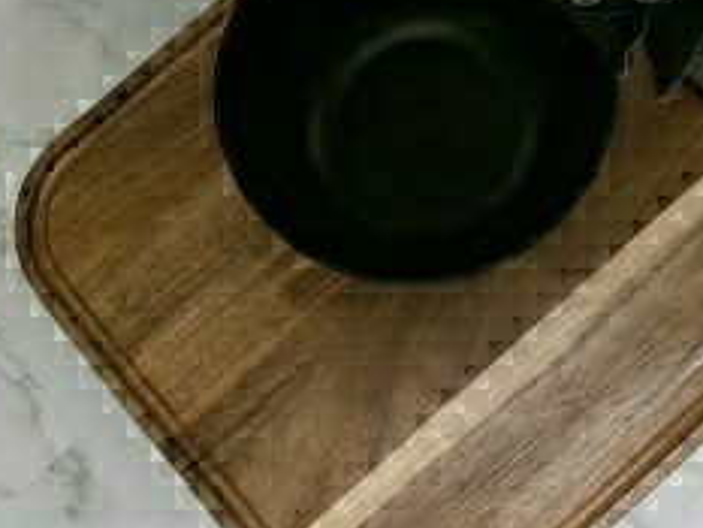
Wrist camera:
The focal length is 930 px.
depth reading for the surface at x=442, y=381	435 millimeters
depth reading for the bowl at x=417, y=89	447 millimeters
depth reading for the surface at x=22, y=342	486 millimeters
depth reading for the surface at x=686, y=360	417 millimeters
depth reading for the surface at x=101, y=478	469 millimeters
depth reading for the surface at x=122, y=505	466 millimeters
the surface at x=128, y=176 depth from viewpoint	471 millimeters
